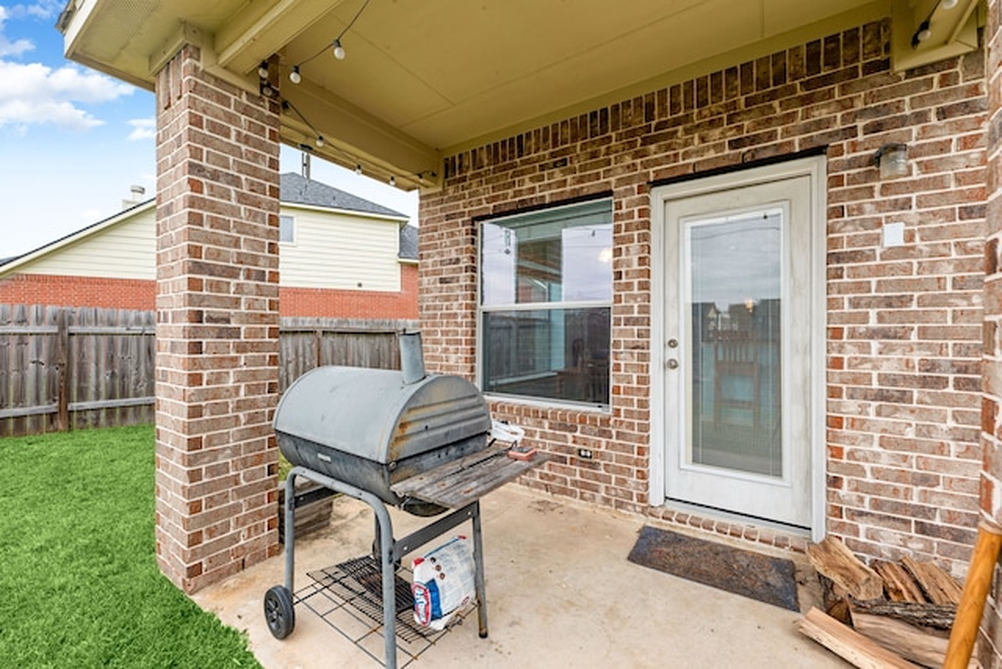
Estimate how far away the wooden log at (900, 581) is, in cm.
187.1
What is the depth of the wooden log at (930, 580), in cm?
185.6
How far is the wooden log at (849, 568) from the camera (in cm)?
198.8
